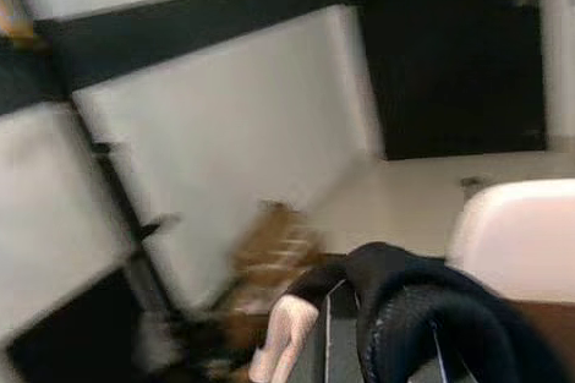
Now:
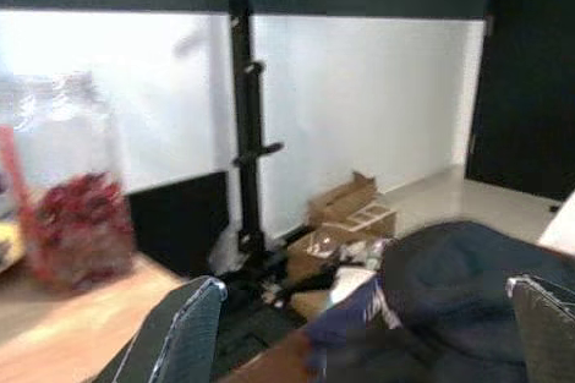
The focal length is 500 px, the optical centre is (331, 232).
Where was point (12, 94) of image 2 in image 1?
out of view
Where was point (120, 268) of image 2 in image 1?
out of view
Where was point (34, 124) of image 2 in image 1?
out of view
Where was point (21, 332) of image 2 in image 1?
out of view
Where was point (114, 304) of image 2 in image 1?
out of view
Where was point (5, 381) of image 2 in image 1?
out of view
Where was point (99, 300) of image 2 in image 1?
out of view
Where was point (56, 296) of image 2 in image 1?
out of view
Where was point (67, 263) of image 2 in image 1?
out of view
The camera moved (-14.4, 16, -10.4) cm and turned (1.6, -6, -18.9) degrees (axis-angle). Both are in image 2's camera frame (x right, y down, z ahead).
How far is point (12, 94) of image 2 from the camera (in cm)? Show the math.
Same point in image 1: out of view, so can't triangulate
Estimated depth ~ 58.5 cm
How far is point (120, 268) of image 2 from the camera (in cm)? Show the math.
Same point in image 1: out of view, so can't triangulate
Estimated depth ~ 66.9 cm
